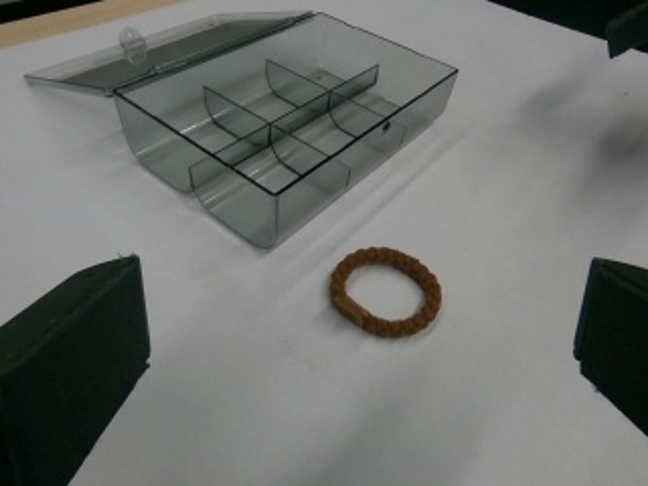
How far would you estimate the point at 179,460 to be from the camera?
0.530 feet

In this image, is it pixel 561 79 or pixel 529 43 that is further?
pixel 529 43

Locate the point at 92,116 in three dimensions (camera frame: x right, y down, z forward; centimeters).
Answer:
(-15.7, -8.6, 29.6)

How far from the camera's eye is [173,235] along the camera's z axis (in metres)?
0.23

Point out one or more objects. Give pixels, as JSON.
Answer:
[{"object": "band", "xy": [385, 292]}]

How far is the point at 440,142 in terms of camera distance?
1.038 ft

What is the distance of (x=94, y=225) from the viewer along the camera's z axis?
232 mm

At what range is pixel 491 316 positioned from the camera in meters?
0.22

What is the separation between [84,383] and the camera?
0.226ft

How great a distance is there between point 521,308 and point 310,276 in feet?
0.36

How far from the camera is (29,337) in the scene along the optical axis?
60 millimetres

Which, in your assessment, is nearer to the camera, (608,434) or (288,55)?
(608,434)

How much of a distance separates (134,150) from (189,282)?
0.10 m

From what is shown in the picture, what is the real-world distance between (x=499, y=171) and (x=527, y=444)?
184 millimetres

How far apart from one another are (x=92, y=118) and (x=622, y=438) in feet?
1.14

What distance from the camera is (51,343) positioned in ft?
0.20

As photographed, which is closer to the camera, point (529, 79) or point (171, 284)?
point (171, 284)

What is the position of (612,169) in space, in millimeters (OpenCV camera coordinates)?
(208, -53, 316)
